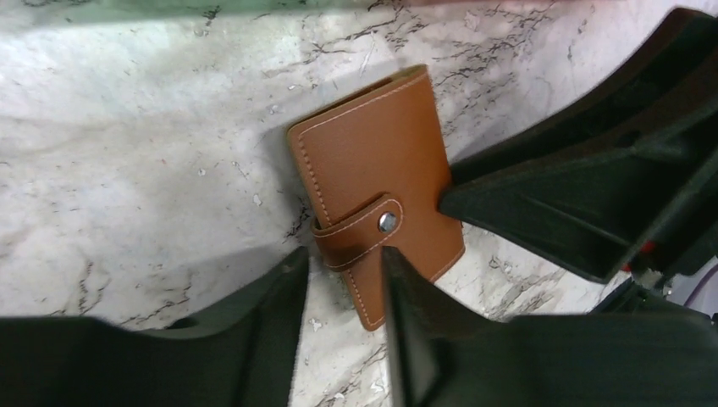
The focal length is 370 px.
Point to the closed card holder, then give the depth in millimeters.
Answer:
[372,186], 162 millimeters

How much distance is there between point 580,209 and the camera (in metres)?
0.156

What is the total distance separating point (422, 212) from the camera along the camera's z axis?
0.181 meters

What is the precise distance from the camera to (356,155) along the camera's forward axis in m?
0.151

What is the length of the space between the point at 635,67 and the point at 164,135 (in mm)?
190

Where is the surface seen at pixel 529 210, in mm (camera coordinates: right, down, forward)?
(75, 1, 165)

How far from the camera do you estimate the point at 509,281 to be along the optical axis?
27.0cm

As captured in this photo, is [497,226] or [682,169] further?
[497,226]

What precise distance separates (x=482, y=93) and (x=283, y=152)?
122 millimetres

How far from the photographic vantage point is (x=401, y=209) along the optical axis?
0.172 metres

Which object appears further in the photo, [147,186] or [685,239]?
[685,239]

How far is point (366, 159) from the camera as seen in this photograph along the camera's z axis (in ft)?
0.508

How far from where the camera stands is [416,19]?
0.171 metres

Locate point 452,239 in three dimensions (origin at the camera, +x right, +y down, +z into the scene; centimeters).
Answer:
(4.8, 1.7, 19.7)

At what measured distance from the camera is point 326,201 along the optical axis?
0.490ft

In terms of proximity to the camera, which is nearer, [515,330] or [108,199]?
[515,330]

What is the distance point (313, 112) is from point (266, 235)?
0.181 feet

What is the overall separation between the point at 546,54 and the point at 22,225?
10.67 inches
